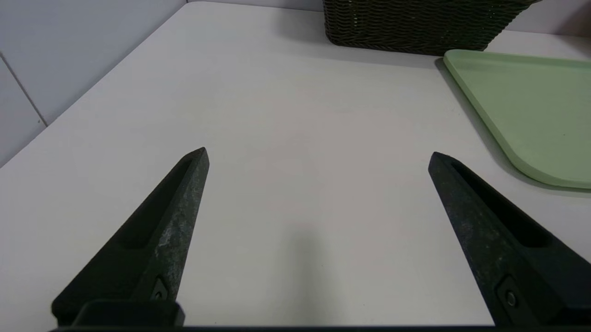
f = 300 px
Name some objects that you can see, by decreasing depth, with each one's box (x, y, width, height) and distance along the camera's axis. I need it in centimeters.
dark wicker basket: [324, 0, 217, 55], 40.1 cm
green tray: [444, 50, 147, 139], 34.2 cm

